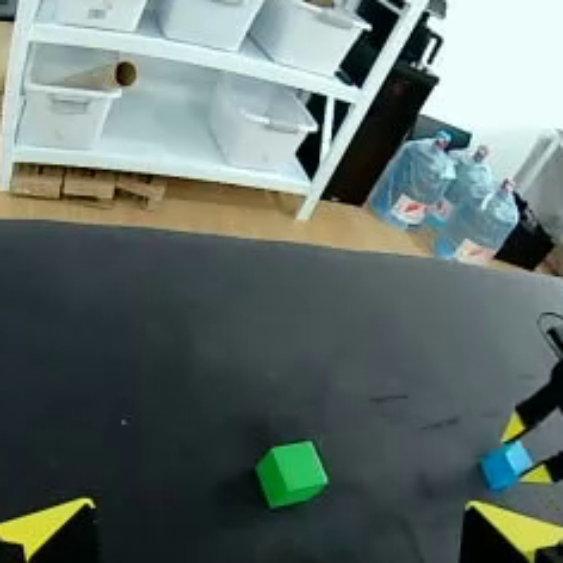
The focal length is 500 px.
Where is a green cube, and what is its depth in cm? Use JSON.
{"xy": [289, 471], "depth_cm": 29.4}
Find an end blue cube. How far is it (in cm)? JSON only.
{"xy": [502, 468], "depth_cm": 38.0}
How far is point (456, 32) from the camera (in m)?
1.92
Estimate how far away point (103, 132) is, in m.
1.52
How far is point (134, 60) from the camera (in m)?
1.67
